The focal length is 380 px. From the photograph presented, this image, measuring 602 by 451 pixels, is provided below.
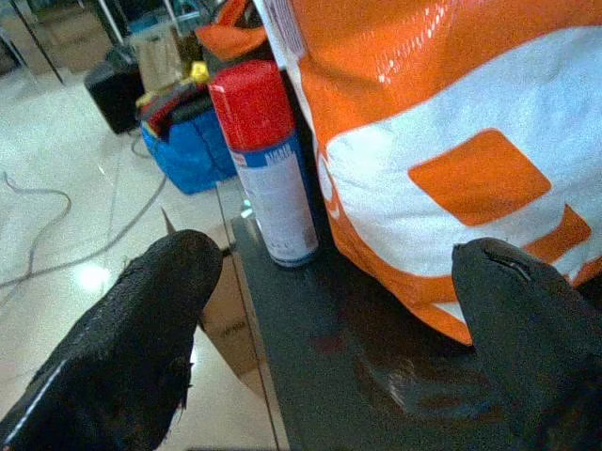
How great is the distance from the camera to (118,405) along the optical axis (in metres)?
0.06

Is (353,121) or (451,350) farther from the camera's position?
(451,350)

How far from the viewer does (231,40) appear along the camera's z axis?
33.7 cm

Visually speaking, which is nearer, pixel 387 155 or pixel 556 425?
pixel 556 425

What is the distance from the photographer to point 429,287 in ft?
0.90

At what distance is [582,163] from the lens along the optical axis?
0.22m

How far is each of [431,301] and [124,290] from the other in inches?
10.01

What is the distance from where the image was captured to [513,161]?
0.20m

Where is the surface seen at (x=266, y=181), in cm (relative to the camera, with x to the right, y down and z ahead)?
(-3.3, -3.8, 34.1)

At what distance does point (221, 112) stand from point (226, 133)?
0.02 m

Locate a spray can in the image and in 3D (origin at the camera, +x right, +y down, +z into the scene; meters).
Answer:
(266, 161), at (-0.031, -0.054, 0.325)

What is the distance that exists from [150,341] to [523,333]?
6.8cm

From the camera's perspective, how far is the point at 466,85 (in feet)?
0.60

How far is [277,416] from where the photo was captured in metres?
0.33

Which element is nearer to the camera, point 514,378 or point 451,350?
point 514,378

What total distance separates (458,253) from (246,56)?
0.31 metres

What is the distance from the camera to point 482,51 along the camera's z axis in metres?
0.17

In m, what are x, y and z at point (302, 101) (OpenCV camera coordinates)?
(-0.001, -0.086, 0.265)
